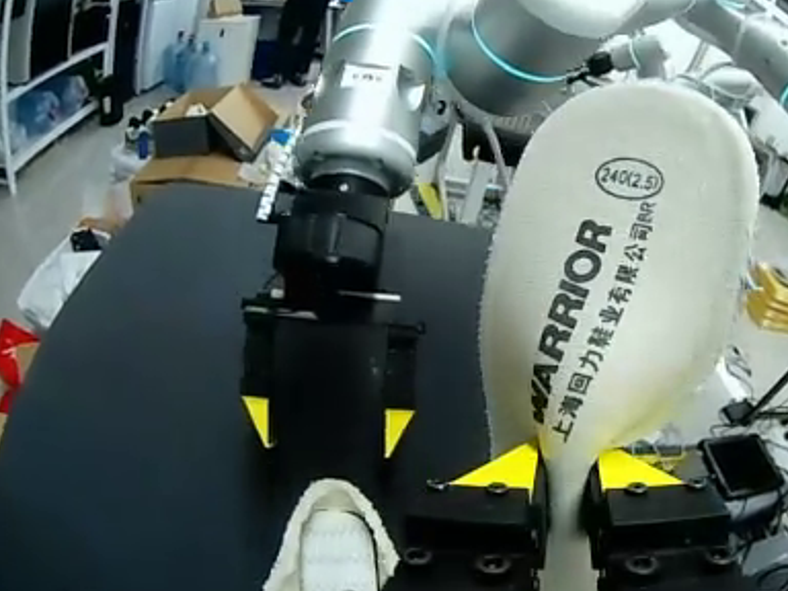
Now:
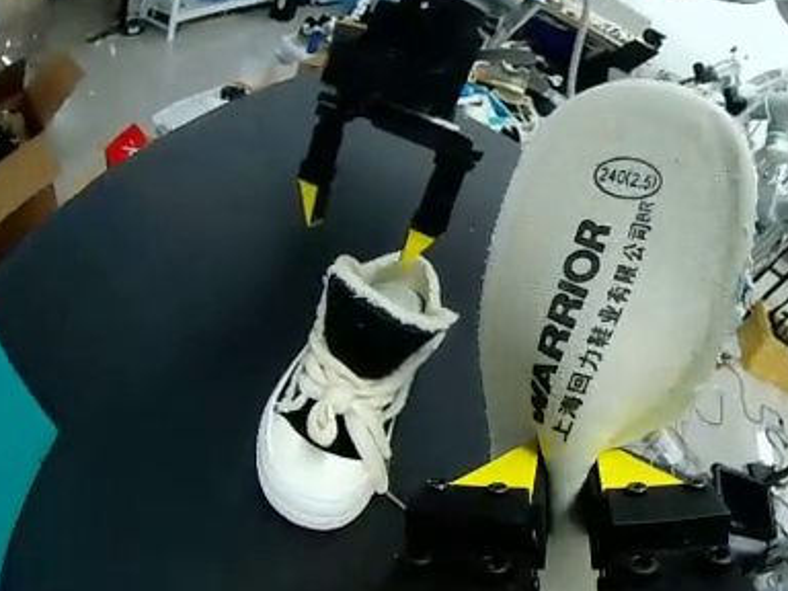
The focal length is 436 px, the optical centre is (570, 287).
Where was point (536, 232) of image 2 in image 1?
moved
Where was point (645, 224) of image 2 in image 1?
moved
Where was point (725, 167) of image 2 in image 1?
moved
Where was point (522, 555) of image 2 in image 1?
on the gripper
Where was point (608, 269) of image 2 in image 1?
moved
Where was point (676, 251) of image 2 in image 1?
moved
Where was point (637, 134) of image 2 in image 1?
moved
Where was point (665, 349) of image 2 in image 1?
moved
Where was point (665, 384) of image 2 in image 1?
moved
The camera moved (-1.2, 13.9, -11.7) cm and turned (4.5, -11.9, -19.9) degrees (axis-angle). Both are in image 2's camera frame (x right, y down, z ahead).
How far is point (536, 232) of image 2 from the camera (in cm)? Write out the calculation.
Same point in image 1: it moved, so can't triangulate
Depth by eye ≈ 10.1 cm
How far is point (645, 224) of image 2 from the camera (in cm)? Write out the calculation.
Same point in image 1: it moved, so can't triangulate
Depth by eye ≈ 9.5 cm
